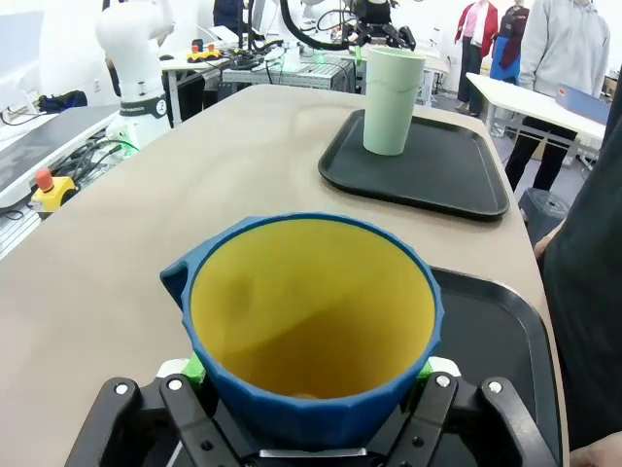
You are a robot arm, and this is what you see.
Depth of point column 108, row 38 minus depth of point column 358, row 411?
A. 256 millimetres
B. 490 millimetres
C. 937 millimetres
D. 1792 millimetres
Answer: B
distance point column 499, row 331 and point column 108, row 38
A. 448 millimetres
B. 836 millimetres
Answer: B
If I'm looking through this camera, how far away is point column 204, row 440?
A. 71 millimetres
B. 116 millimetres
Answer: A
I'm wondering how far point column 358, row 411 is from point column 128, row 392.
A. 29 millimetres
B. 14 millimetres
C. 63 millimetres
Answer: C
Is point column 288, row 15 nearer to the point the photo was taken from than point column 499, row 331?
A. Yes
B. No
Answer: B
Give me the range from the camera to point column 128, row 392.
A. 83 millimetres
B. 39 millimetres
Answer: A
